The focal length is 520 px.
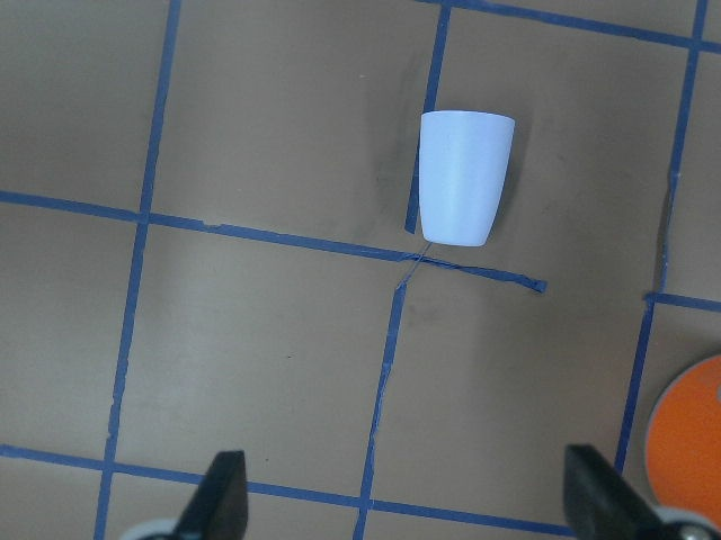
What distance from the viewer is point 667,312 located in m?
0.492

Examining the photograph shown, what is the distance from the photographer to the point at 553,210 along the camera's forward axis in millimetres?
487

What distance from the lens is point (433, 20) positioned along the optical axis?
475mm

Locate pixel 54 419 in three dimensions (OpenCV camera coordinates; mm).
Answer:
(-287, 138, 486)

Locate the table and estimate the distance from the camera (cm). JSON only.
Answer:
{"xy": [282, 338], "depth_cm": 48.7}

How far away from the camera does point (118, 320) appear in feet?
1.584

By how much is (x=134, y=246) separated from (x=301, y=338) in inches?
6.86

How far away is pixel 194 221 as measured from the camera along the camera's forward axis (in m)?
0.480

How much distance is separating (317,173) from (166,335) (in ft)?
0.673

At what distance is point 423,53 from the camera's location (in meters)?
0.477

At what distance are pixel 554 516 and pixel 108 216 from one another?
19.94 inches

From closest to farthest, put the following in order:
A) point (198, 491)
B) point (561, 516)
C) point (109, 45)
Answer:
1. point (198, 491)
2. point (109, 45)
3. point (561, 516)

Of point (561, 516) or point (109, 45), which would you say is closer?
point (109, 45)

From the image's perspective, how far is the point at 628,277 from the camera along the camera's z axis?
491 mm

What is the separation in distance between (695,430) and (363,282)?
33.4 centimetres

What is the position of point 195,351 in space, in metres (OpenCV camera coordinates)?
(-0.155, 0.074, 0.486)

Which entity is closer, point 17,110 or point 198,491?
point 198,491

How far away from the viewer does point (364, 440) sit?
1.619ft
